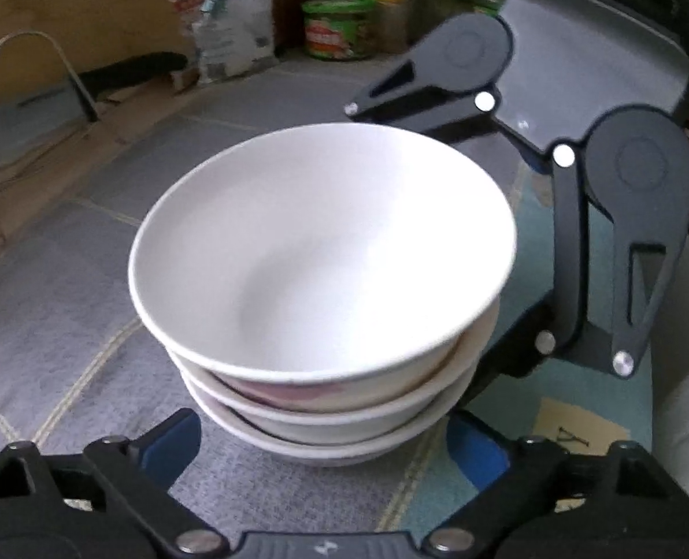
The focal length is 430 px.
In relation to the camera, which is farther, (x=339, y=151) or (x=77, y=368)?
(x=77, y=368)

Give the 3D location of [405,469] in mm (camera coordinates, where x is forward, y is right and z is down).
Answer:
(160, 25, 76)

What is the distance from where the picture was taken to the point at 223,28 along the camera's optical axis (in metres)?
0.435

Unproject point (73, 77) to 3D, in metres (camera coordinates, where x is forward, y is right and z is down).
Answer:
(0.278, -0.222, -0.174)

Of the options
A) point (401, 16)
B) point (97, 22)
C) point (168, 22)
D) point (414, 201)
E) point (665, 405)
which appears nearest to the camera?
point (414, 201)

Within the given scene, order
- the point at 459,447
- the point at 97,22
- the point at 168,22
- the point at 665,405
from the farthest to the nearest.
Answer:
the point at 168,22 > the point at 97,22 > the point at 665,405 > the point at 459,447

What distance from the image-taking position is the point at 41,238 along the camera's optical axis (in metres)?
0.264

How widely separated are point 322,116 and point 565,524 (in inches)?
15.12

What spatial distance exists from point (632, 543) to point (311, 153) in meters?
0.151

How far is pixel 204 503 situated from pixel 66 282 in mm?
173

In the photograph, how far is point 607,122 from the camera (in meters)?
0.119

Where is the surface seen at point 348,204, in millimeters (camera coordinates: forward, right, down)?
(162, 1, -28)

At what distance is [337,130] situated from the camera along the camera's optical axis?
0.153 meters

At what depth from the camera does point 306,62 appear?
51.4 cm

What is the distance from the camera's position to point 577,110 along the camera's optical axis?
12.6 centimetres

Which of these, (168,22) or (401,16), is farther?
(401,16)

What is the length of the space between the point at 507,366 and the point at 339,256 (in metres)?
0.075

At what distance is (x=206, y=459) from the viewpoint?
0.160 meters

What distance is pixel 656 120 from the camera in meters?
0.106

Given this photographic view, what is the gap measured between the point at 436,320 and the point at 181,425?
90mm

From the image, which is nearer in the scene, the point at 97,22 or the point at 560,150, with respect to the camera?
the point at 560,150

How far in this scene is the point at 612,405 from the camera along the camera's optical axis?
0.175m

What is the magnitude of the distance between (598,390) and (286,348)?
6.06 inches
